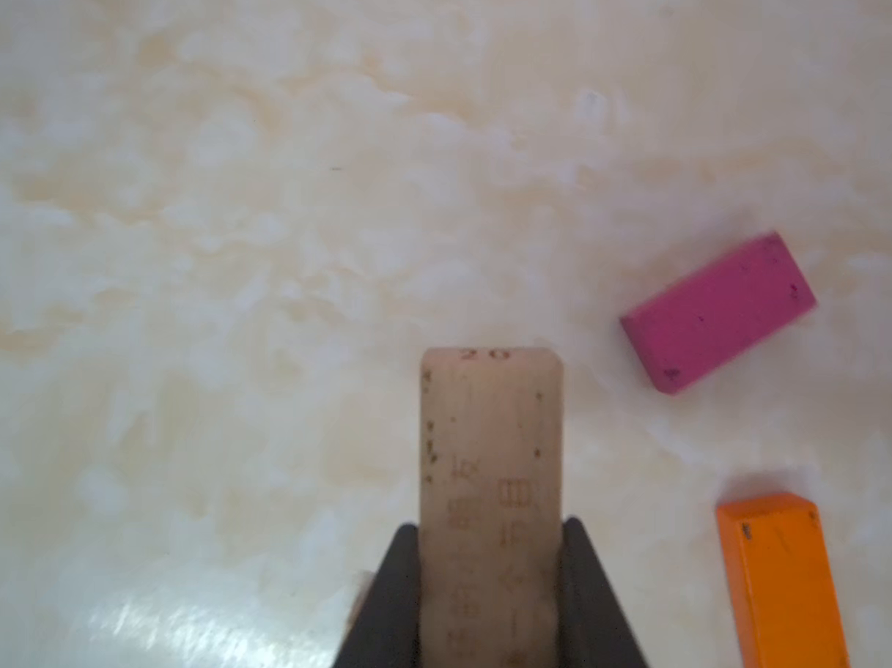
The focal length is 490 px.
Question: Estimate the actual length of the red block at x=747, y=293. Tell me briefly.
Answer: Judging from the image, the red block at x=747, y=293 is about 6.3 centimetres long.

